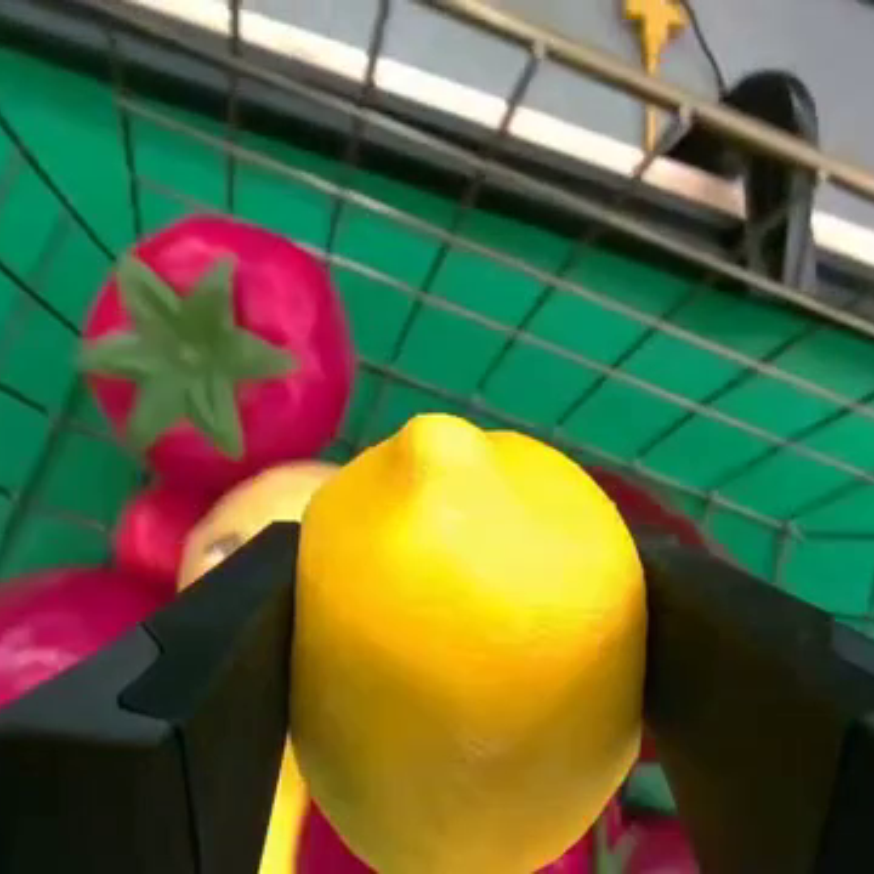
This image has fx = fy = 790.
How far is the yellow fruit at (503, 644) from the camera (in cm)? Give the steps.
Physical size ≈ 3.9 cm
Edge pixels: (294, 644), (644, 644)
Apparent size = 644 - 294 = 350 px
Depth = focal length × physical size / apparent size = 790 × 3.9 / 350 = 8.8 cm
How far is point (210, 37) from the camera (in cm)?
24.4
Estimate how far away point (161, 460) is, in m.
0.188
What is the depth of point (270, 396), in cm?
18.3
